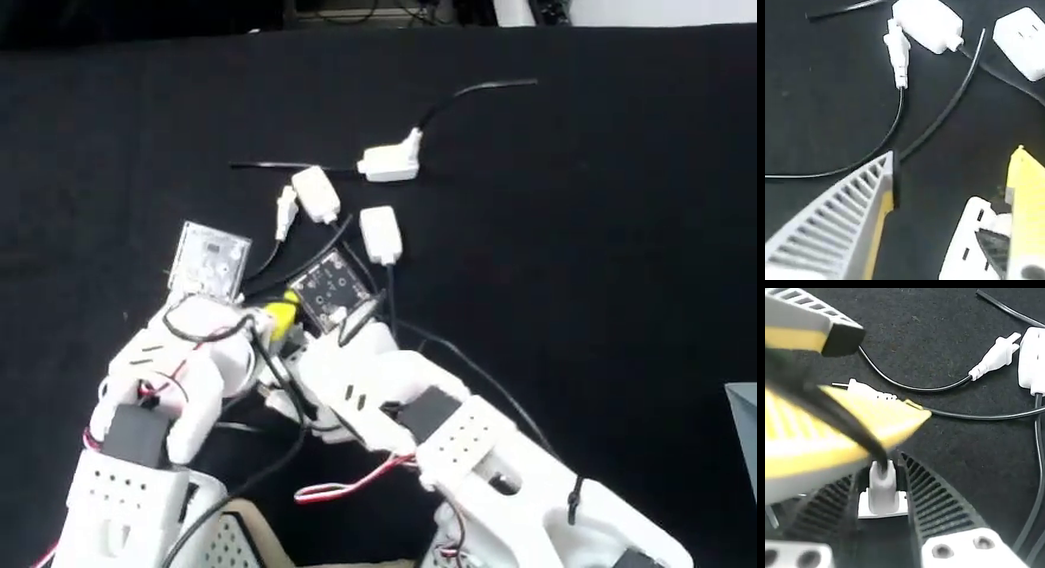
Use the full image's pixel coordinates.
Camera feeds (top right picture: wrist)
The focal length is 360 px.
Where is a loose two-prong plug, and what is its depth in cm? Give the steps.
Pixel: (899, 48)
Edges: (890, 18), (908, 84)
Size in pixels = √((908 - 890)² + (84 - 18)²) = 68 px
Actual size ≈ 5.1 cm
Distance from the camera = focal length × actual size / size in pixels = 360 × 5.1 / 68 = 27.0 cm
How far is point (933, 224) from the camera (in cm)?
21.4
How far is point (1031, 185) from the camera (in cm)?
10.0
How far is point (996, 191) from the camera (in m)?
0.22
